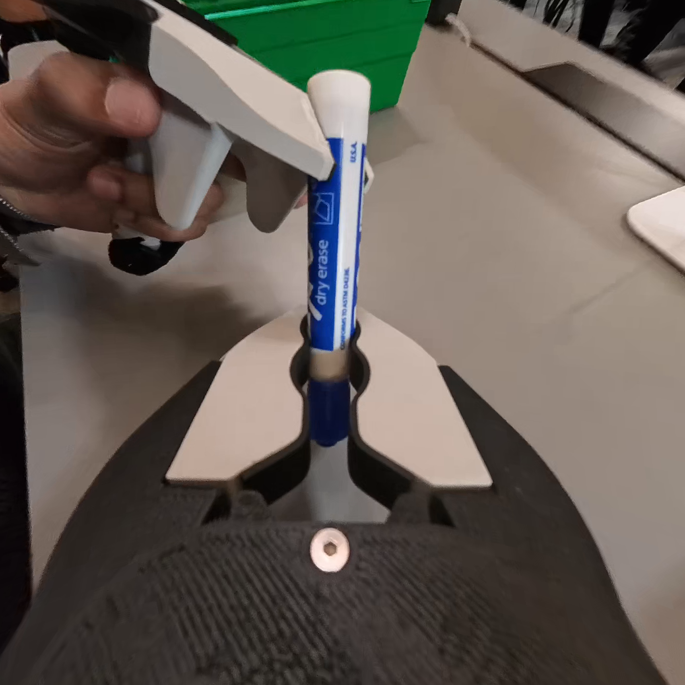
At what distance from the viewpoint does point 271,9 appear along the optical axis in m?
0.220

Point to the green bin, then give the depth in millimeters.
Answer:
[321, 29], 249 millimeters

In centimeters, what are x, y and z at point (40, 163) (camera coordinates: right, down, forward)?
(-13.3, -7.9, 13.2)

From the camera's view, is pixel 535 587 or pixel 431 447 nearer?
pixel 535 587

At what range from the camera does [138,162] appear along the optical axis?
5.07 inches

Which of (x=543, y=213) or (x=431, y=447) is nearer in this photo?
(x=431, y=447)

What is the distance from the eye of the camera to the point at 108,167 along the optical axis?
0.128 meters

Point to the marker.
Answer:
[336, 244]

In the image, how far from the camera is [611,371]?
0.727 feet

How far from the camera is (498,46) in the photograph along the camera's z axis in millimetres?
462

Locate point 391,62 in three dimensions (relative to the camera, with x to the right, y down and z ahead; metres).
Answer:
(0.048, -0.280, 0.310)

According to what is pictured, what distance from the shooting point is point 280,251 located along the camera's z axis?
247 millimetres

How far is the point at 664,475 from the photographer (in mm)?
192

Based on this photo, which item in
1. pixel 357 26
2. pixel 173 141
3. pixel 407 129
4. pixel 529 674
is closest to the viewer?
pixel 529 674

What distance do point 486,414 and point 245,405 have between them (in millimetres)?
61

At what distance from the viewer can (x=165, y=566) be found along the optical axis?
49mm

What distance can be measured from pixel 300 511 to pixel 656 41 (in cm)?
213.9

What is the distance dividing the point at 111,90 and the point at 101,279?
167mm

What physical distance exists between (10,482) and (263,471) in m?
0.209
